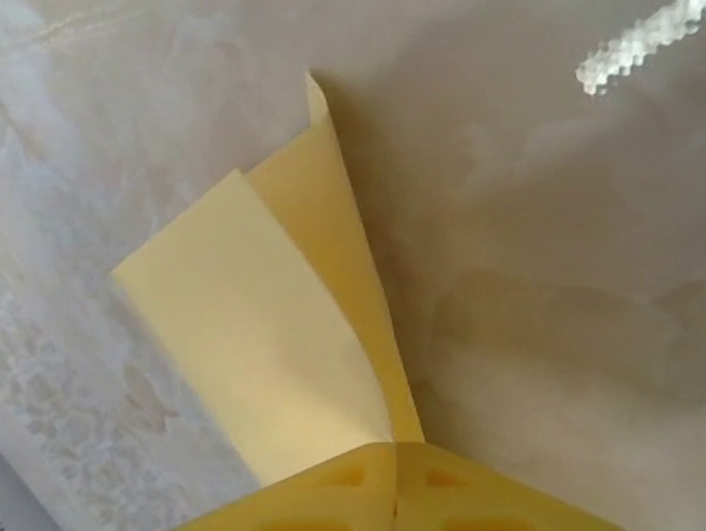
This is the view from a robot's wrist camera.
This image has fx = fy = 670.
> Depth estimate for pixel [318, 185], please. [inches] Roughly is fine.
4
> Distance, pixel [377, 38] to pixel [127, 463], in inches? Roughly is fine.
11
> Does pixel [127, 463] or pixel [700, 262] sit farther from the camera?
pixel [127, 463]
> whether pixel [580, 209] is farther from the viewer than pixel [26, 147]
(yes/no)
No
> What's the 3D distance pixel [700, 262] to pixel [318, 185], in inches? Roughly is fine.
2
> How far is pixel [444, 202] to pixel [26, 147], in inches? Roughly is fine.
6
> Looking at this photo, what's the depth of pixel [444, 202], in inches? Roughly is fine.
4
